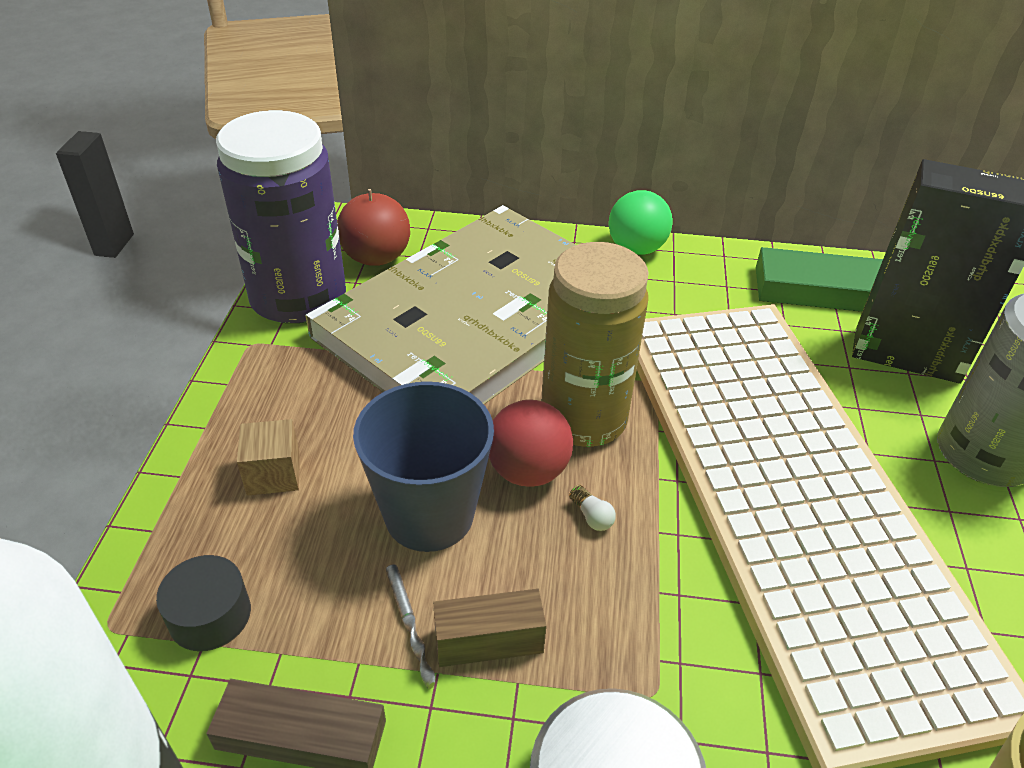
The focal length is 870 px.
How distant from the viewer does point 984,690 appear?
0.47 meters

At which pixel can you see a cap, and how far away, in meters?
(204, 602), 0.478 meters

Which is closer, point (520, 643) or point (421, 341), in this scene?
point (520, 643)

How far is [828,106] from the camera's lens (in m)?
0.91

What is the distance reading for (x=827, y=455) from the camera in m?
0.58

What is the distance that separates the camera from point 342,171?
2.11m

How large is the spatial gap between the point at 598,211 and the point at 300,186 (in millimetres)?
494

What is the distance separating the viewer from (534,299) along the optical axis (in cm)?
68.3

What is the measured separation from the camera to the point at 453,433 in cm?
54.6

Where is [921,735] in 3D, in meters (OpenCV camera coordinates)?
(0.212, 0.182, 0.448)

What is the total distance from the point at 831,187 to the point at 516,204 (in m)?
0.36

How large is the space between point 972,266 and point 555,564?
353 mm

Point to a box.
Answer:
[815,278]

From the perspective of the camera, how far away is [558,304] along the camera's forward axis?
531 mm

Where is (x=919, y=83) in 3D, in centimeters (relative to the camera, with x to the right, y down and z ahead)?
(41.3, -30.5, 87.9)

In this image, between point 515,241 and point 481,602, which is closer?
point 481,602

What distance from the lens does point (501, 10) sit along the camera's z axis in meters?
0.88

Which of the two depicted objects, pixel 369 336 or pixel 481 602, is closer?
pixel 481 602

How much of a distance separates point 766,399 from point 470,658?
28.4 centimetres
